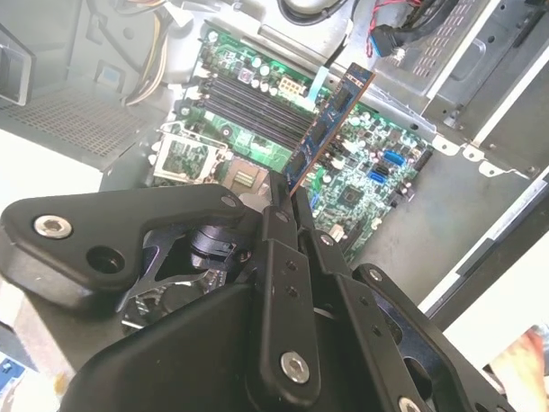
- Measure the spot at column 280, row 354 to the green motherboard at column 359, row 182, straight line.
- approximately 32 centimetres
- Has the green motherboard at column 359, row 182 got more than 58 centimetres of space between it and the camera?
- no
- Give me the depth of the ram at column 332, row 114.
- approximately 15 centimetres
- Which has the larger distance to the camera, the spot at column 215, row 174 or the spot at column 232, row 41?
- the spot at column 215, row 174
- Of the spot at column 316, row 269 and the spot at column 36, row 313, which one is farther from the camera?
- the spot at column 316, row 269
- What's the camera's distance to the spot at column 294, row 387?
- approximately 6 centimetres
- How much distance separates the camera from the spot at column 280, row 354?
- approximately 7 centimetres
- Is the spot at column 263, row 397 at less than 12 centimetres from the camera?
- yes
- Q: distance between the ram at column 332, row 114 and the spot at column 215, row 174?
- approximately 23 centimetres
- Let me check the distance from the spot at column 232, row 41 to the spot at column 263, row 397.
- approximately 31 centimetres
